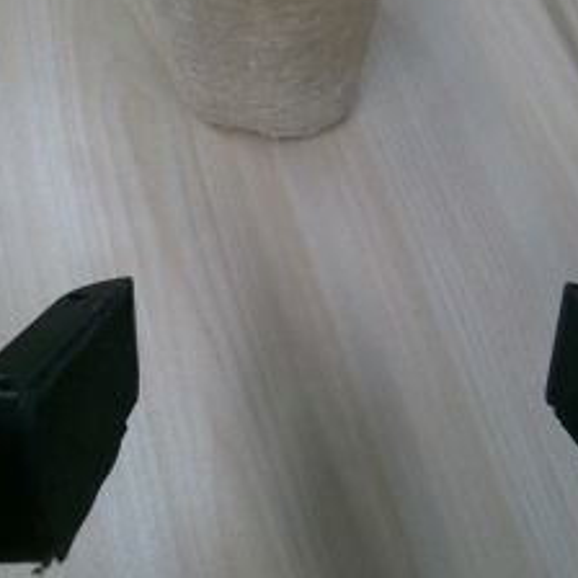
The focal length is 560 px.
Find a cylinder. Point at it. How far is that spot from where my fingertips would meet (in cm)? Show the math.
Where the fingertips would meet: at (332, 300), depth: about 11.2 cm
Cylinder: at (264, 19), depth: about 12.0 cm
Ahead = object depth - fingertip depth = 12.0 - 11.2 = 0.8 cm
Right of the fingertips: about -1.4 cm
Down from the fingertips: about -6.0 cm
Total distance = sqrt(ahead^2 + right^2 + down^2) = sqrt(0.8^2 + (-1.4)^2 + (-6.0)^2) = 6.2 cm
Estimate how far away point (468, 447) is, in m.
0.149
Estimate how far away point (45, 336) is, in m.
0.076
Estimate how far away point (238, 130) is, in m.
0.168
